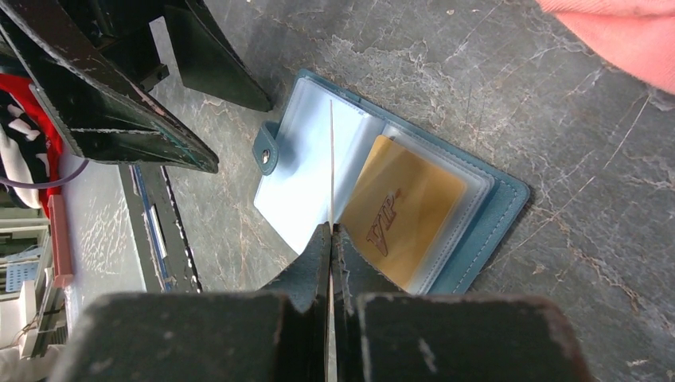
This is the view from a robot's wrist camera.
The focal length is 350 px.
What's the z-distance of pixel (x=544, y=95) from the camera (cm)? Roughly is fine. 13 cm
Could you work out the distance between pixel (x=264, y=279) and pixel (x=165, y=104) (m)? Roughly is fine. 0.26 m
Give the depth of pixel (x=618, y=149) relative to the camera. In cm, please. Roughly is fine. 12 cm
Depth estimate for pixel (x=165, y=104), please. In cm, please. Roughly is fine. 39 cm
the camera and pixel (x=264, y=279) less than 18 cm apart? no
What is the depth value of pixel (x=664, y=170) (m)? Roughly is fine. 0.11 m
